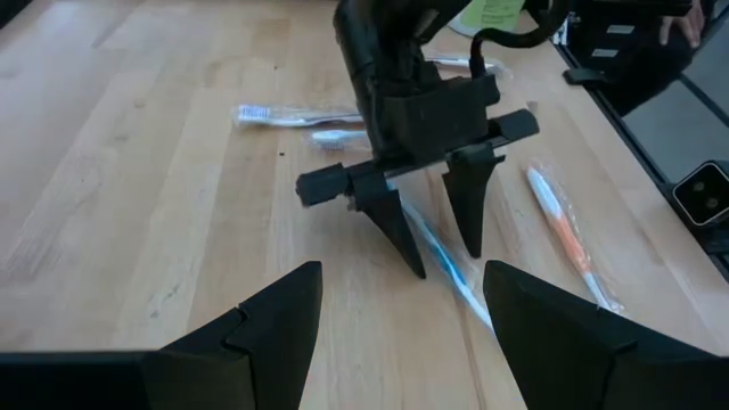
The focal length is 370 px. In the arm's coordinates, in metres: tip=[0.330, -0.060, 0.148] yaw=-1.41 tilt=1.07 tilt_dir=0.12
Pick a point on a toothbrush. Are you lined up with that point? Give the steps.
Toothbrush: at (289, 117)
Going straight down, the gripper lands at: (363, 404)
Gap right in the image ≈ -0.080 m
Gap up in the image ≈ 0.263 m
Image right, in the arm's axes = (cos(yaw), sin(yaw)) = (cos(-1.41), sin(-1.41)) = (0.160, -0.987)
Image up, in the arm's axes = (-sin(yaw), cos(yaw)) = (0.987, 0.160)
Move = gap right × image right + gap up × image up = -0.080 × (0.160, -0.987) + 0.263 × (0.987, 0.160) = (0.247, 0.121) m
Target = tip + move = (0.330, -0.060) + (0.247, 0.121) = (0.577, 0.061) m
Length of the move = √(0.247² + 0.121²) = 0.275 m
Lined up (within 0.02 m)? 0.275 ≥ 0.02, so no
